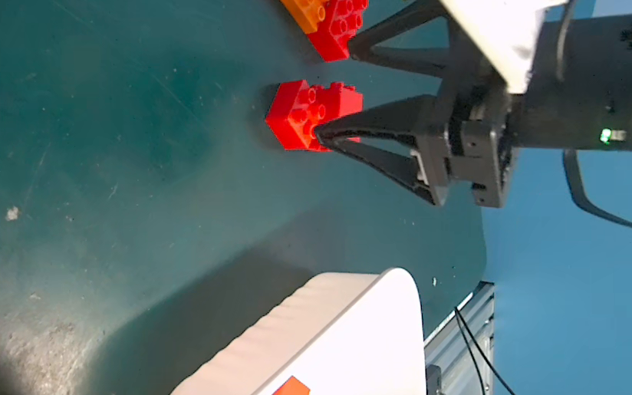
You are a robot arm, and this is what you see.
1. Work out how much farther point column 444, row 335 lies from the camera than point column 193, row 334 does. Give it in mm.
~371 mm
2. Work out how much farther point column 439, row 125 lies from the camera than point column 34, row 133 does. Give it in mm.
~63 mm
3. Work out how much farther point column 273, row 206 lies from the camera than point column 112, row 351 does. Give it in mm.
~118 mm
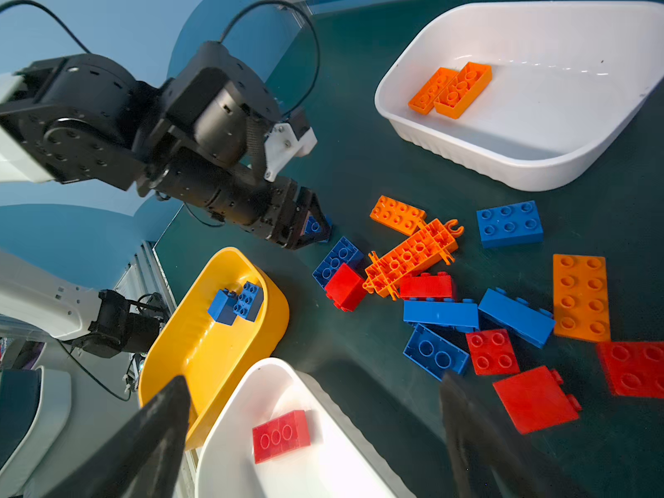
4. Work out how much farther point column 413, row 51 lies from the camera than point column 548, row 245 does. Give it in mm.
~90 mm
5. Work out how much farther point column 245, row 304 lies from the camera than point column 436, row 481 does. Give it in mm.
~156 mm
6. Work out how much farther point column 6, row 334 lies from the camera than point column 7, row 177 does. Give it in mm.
~395 mm
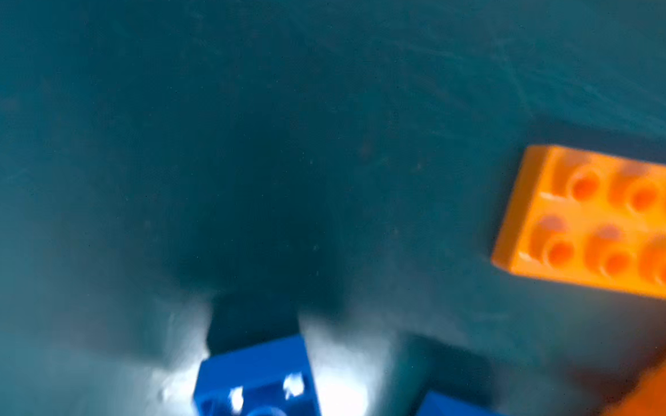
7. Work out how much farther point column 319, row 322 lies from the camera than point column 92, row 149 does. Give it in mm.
~20 mm
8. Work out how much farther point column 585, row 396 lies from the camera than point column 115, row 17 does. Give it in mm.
~46 mm
